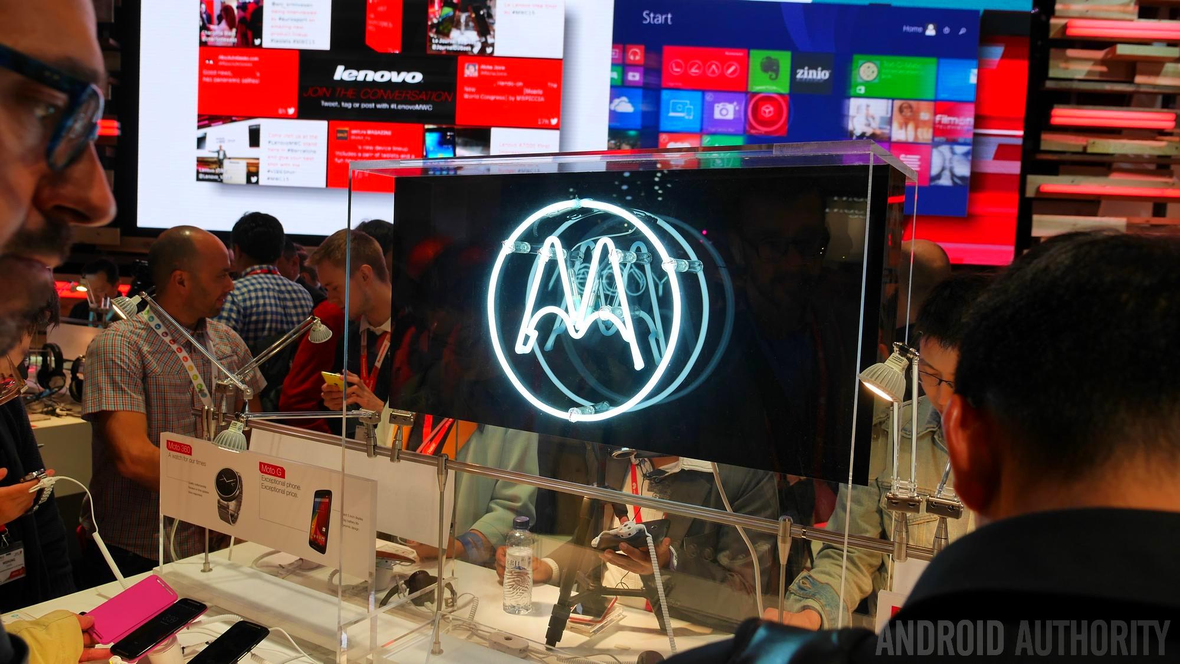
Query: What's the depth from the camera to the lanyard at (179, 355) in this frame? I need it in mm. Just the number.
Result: 2618
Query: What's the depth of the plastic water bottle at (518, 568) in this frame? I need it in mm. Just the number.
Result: 2009
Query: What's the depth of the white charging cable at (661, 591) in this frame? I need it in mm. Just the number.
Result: 1848
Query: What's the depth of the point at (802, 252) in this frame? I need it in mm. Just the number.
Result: 1635
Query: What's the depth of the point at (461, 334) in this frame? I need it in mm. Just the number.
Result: 2029
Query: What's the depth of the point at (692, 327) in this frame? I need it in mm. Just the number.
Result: 1748
